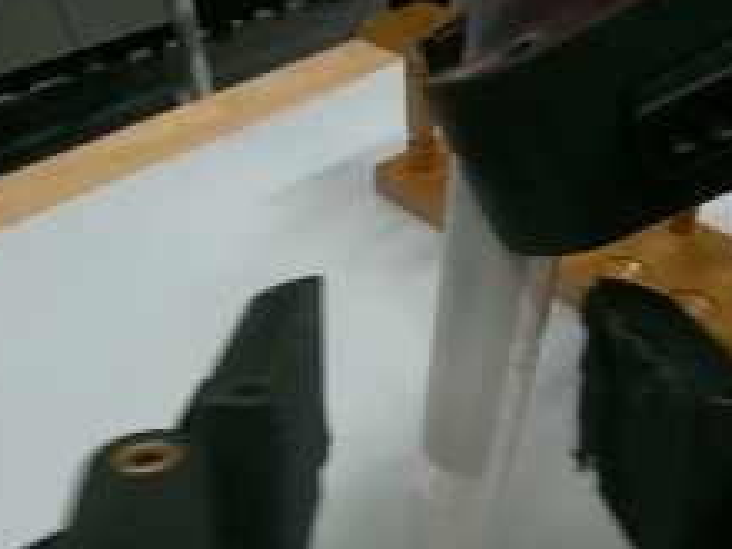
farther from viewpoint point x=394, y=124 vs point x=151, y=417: Point x=394, y=124
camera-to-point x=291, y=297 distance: 10 cm
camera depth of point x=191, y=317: 30 cm
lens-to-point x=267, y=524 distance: 8 cm
